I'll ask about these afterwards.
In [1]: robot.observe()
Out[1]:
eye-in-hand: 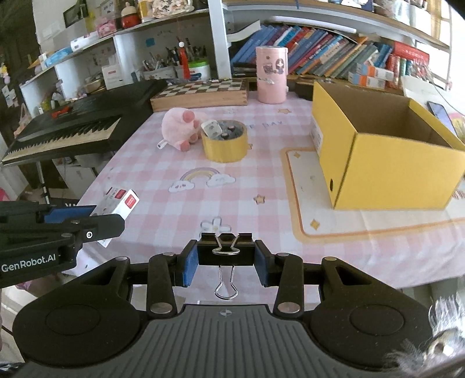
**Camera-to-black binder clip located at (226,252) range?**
12 cm

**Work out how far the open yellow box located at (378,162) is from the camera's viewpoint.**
21 cm

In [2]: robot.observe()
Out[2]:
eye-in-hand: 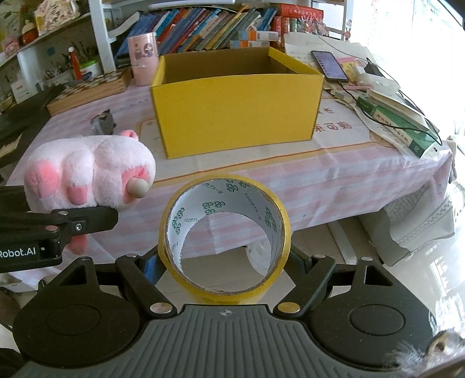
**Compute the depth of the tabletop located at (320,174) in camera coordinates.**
31 cm

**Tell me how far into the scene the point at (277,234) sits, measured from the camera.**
12 cm

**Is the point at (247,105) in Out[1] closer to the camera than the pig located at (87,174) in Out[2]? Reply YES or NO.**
NO

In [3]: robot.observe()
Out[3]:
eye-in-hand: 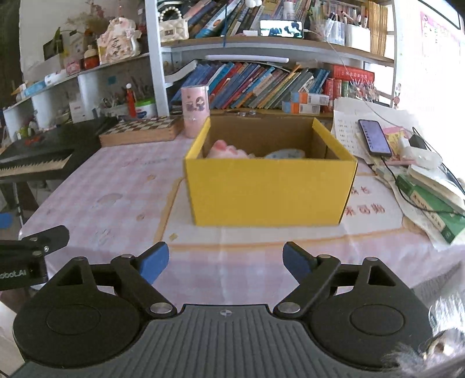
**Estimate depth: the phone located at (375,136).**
51 cm

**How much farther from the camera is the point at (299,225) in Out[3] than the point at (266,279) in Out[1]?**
23 cm

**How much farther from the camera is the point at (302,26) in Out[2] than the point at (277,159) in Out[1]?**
27 cm

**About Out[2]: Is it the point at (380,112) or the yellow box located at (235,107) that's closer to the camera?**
the yellow box located at (235,107)

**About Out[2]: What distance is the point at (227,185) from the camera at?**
14 cm

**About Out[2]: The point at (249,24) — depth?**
65 cm

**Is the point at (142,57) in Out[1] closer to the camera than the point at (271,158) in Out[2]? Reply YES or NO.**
NO

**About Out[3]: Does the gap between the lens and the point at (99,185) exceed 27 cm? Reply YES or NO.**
YES

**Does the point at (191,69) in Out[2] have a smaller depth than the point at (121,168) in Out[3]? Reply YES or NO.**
YES

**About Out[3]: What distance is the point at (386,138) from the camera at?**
51 cm

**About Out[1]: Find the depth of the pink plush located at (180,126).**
38 cm

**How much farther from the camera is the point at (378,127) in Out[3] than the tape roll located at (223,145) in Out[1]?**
17 cm

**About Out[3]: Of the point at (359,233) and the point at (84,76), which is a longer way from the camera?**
the point at (84,76)

